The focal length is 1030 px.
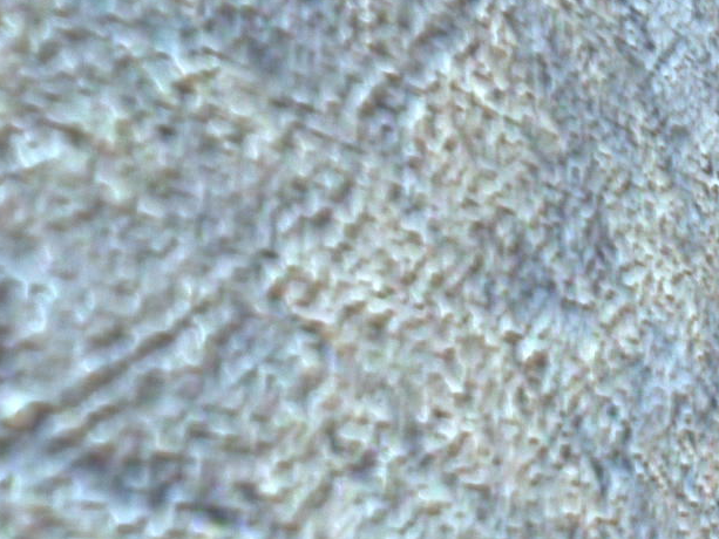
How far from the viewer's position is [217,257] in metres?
0.28

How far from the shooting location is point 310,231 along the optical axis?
11.8 inches

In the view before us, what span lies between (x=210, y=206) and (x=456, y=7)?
0.45 feet

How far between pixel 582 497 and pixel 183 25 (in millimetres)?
194

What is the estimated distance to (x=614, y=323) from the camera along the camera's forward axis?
15.0 inches

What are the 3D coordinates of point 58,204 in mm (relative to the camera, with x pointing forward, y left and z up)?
(253, 72, 15)

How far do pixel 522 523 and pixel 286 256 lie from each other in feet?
0.38

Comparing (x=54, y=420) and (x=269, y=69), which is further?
(x=269, y=69)

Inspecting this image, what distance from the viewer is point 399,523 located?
289 millimetres

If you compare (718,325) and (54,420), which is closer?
(54,420)

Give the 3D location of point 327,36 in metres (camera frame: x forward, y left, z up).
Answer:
(0.33, 0.01, 0.07)

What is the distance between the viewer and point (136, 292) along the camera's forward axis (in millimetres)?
258

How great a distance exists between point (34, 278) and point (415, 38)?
0.17 metres

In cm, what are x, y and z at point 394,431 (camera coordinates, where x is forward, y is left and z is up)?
(30, -1, -5)

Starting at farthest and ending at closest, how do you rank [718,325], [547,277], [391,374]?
[718,325], [547,277], [391,374]

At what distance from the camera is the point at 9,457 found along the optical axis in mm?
226

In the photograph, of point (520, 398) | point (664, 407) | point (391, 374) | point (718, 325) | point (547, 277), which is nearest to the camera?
point (391, 374)

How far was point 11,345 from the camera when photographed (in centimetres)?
23

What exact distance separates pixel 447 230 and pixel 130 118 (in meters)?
0.11

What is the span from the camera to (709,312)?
42 cm

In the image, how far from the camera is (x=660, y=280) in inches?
16.1

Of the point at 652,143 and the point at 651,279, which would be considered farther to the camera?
the point at 652,143

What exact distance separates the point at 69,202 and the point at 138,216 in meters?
0.02
